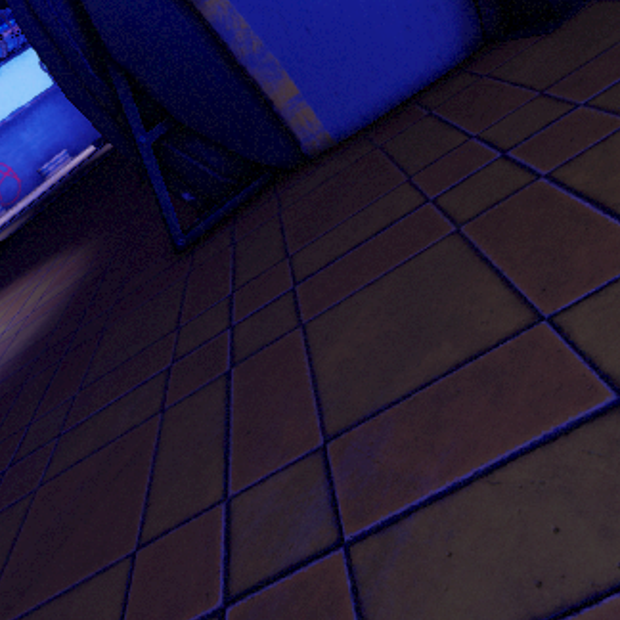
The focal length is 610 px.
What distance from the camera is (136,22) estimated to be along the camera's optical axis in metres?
4.41

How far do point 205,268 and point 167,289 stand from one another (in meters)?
0.40

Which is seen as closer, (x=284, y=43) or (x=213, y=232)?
(x=284, y=43)

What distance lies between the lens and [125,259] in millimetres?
6518

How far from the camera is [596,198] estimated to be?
254cm

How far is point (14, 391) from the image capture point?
5123mm

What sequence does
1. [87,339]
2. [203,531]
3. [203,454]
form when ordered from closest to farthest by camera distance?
1. [203,531]
2. [203,454]
3. [87,339]

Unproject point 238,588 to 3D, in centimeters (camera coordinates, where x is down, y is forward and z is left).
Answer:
(86, 207, 24)

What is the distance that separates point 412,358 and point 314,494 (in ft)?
2.05

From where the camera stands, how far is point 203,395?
10.4 ft

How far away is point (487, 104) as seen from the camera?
3.94m

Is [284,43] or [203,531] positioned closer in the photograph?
[203,531]

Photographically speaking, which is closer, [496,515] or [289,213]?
[496,515]

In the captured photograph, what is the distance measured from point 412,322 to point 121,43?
3.50m

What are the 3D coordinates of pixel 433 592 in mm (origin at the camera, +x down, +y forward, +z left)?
(690, 1698, -294)

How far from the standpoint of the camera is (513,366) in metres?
2.12

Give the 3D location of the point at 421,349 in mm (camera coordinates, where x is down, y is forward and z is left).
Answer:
(132, 2447, -411)

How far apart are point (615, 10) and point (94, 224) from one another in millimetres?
8092

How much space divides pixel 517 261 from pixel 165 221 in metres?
3.54

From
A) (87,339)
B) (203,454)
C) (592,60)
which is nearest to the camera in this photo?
(203,454)

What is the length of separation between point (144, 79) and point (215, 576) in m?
3.95

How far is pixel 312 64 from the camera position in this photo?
4560 millimetres

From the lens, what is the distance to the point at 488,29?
15.7ft
